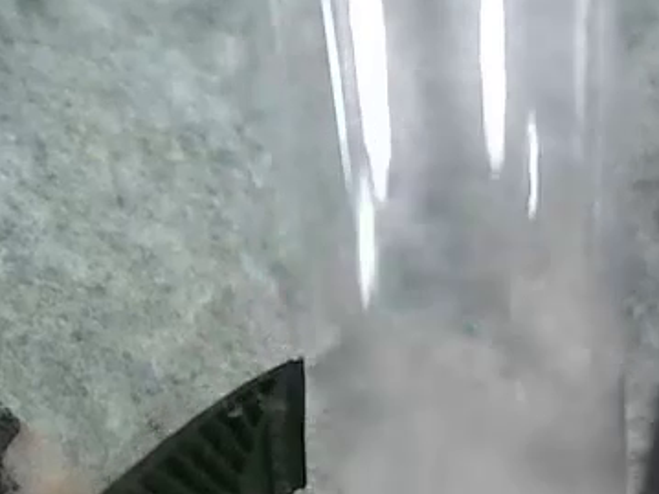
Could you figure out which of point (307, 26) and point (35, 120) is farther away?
Point (35, 120).

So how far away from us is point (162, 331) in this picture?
About 0.168 metres.

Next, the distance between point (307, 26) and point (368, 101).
About 0.015 metres.

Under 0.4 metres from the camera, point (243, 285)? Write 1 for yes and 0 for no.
1

